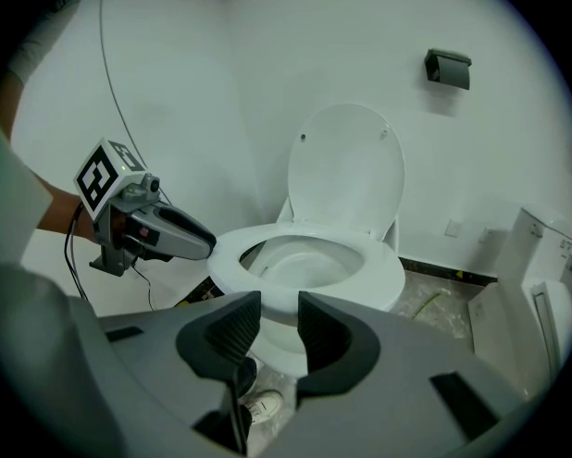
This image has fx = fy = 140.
What's the as-the-crow-flies distance from the rounded white lid seen at (347, 167) to the surface at (245, 153)?
A) 442 mm B) 253 mm C) 773 mm D) 145 mm
C
What's the as-the-crow-flies distance from the surface at (387, 198) to the surface at (361, 191)?
A) 78 mm B) 110 mm
A
What's the as-the-crow-flies distance from the surface at (221, 143) to the surface at (258, 167)?
A) 299 mm B) 496 mm C) 822 mm
A
